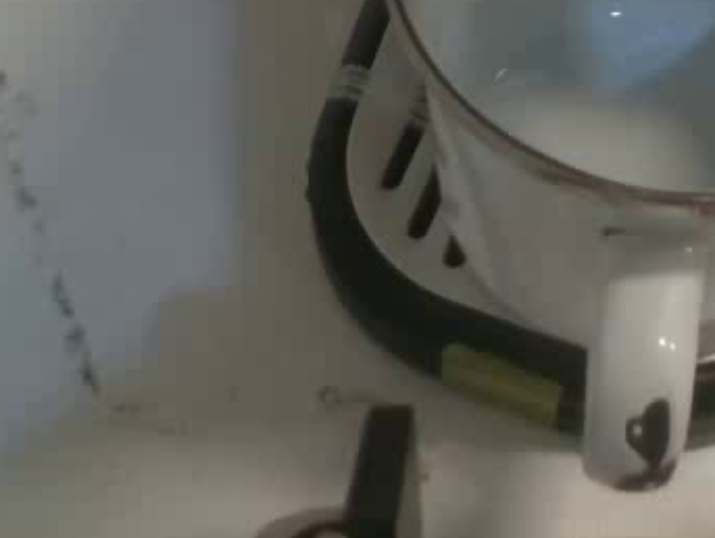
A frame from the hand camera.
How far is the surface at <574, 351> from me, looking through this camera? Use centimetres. 23.0 centimetres.
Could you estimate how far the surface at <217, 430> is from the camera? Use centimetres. It's about 25.2 centimetres away.
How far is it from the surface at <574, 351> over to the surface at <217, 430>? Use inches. roughly 2.9 inches
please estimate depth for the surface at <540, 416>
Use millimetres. Somewhere near 235 millimetres.
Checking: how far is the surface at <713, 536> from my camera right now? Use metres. It's roughly 0.237 metres from the lens.
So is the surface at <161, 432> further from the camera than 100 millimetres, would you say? yes
